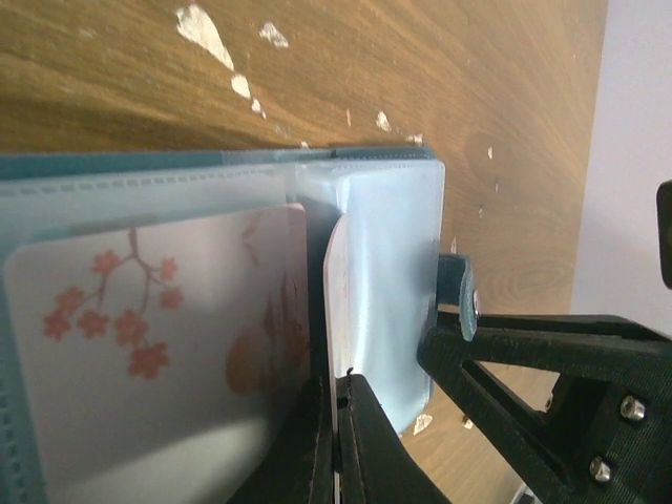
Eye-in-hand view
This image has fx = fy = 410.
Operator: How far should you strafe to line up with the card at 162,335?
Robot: Left by 32 millimetres
